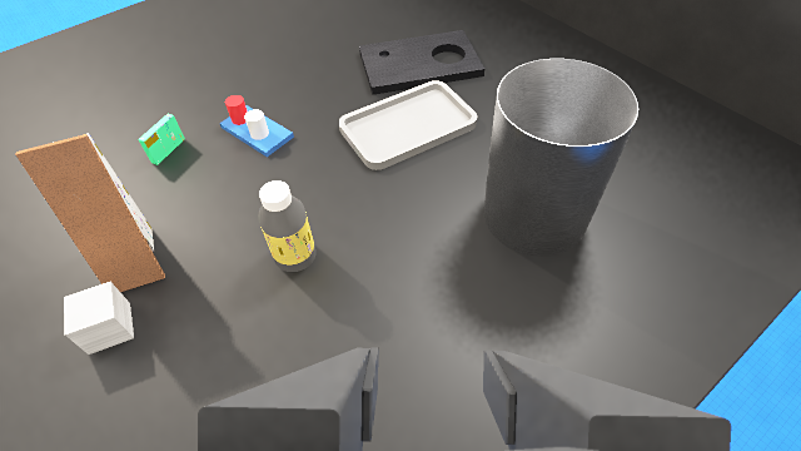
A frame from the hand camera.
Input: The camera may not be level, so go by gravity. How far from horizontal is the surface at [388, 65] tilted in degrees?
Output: 0°
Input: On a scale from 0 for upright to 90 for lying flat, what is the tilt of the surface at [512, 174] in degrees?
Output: 1°
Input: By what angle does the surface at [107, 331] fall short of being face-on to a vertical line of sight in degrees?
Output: 90°
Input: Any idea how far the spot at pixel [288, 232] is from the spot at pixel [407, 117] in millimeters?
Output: 293 mm
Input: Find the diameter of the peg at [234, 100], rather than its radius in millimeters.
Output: 25 mm
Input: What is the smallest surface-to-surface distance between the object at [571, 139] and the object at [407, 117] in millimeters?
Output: 103 mm
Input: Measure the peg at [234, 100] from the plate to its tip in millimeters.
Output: 33 mm
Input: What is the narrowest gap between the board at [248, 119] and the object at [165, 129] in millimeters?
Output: 52 mm
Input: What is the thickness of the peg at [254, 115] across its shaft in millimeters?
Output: 25 mm
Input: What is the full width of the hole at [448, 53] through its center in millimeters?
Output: 53 mm
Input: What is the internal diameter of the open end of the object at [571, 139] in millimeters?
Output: 129 mm
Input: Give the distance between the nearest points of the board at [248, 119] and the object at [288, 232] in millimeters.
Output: 148 mm
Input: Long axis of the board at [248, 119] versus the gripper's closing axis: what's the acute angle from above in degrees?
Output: 38°
